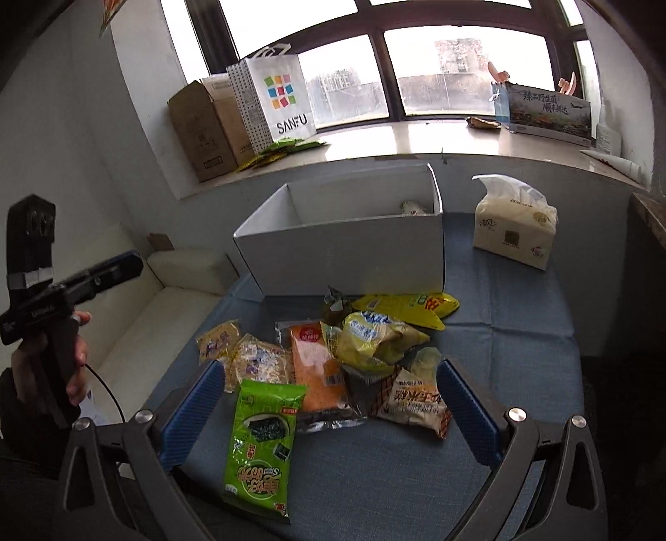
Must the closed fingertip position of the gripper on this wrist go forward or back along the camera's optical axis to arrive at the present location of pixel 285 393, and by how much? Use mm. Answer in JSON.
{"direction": "forward", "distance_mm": 106}

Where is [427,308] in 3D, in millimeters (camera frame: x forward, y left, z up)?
(284, -117, -24)

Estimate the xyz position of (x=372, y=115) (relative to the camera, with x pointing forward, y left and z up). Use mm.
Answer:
(879, -183, 714)

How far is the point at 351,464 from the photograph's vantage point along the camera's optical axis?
0.663 feet

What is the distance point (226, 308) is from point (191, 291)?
73.2cm

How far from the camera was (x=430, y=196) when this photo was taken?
0.418 metres

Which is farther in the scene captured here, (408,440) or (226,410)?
(226,410)

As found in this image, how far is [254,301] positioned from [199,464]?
278mm

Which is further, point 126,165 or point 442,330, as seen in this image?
point 126,165

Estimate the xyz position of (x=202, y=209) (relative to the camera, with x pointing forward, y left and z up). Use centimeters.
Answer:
(79.9, 44.4, 27.7)

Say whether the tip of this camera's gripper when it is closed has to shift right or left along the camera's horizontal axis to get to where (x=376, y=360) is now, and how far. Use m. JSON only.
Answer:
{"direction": "right", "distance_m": 0.045}

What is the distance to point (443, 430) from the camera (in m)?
0.193

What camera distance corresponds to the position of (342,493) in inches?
7.13

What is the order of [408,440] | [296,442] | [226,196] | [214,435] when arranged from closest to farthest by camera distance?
1. [408,440]
2. [296,442]
3. [214,435]
4. [226,196]

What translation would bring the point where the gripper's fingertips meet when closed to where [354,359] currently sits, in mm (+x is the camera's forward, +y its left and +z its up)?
(110, -24, -32)

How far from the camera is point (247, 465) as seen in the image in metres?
0.198

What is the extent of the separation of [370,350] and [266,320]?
0.201 metres

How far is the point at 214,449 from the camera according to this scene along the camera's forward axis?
23.9 centimetres

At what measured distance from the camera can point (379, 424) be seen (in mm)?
226

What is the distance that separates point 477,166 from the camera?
38.9 centimetres

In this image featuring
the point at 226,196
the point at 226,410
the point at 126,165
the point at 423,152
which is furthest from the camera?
the point at 126,165

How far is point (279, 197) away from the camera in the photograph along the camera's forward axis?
0.468 metres

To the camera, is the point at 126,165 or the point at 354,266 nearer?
the point at 354,266

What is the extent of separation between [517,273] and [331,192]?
36.4 centimetres

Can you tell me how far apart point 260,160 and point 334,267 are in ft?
1.770

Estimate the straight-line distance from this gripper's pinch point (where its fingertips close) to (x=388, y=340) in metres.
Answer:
0.130

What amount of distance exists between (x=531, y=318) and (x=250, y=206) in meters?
0.720
